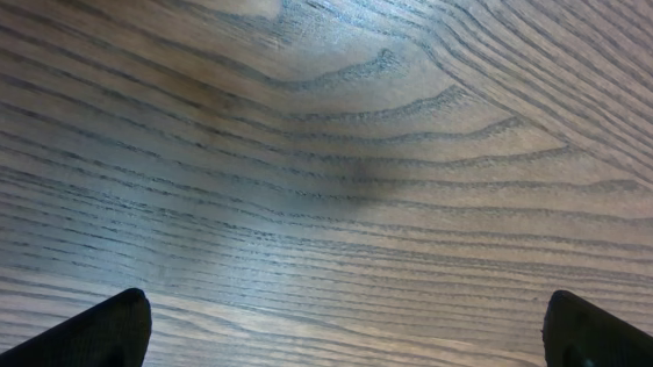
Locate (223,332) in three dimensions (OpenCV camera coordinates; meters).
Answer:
(-0.046, 0.067, 0.172)

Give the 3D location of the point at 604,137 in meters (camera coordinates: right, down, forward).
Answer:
(0.123, -0.020, 0.160)

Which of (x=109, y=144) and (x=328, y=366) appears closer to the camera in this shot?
(x=109, y=144)

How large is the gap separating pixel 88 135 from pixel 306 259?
0.298 feet

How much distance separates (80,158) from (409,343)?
0.572 feet

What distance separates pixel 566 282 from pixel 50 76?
0.248 m

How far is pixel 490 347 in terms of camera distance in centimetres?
22.0

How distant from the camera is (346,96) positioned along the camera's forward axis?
0.130m

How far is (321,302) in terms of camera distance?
0.175m

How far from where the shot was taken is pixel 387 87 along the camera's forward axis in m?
0.131

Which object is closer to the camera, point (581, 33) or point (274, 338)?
point (581, 33)

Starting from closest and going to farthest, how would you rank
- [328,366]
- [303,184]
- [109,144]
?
[109,144], [303,184], [328,366]

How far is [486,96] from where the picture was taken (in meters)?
0.140

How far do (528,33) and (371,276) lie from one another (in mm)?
117

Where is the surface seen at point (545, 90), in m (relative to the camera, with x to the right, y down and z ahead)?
(0.086, -0.037, 0.143)

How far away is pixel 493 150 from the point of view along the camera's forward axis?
0.152 meters

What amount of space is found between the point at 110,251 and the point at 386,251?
0.358ft

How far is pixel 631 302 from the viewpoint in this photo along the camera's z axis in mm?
226

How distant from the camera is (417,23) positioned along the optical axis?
0.122 meters

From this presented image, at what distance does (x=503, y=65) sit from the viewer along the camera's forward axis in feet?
0.443

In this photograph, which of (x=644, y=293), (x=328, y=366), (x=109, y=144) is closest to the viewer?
(x=109, y=144)

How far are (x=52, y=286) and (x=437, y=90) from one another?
15.9 centimetres

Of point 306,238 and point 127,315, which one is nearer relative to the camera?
point 127,315
